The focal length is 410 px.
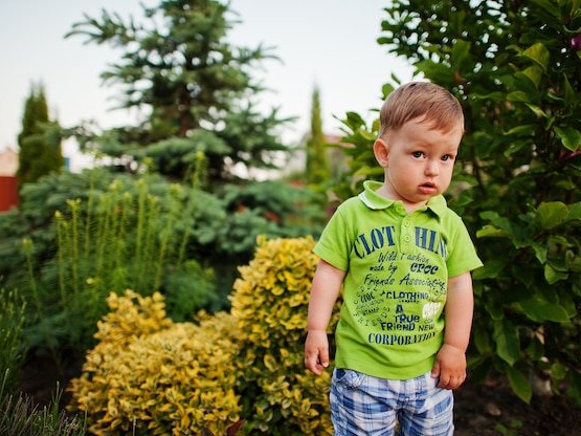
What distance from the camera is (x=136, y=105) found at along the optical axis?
5.12 meters

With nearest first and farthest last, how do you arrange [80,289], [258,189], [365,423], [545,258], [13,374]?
[365,423], [545,258], [13,374], [80,289], [258,189]

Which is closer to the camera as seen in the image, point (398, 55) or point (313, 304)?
point (313, 304)

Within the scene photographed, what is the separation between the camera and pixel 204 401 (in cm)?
201

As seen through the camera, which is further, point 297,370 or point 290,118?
point 290,118

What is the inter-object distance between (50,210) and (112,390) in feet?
7.42

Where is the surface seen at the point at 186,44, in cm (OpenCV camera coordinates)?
(-122, -204, 484)

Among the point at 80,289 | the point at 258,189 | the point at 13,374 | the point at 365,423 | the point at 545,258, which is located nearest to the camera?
the point at 365,423

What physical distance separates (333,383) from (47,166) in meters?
9.89

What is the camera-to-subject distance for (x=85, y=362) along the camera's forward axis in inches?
117

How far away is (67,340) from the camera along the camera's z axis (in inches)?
123

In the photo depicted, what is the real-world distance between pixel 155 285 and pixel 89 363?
737 mm

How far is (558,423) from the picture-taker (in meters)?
2.30

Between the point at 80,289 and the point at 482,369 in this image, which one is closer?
the point at 482,369

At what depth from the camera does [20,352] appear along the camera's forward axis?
2.85m

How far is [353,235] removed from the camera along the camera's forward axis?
4.53ft

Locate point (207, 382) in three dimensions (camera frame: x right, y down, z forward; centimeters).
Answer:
(-41, 82, 206)

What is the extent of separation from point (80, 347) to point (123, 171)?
2.26 meters

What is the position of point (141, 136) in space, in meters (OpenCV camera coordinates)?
(-1.83, -1.00, 5.07)

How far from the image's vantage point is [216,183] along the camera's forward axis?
15.9 feet

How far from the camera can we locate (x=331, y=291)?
1380 mm

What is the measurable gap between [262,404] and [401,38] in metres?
2.14

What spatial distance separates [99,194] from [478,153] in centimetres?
291
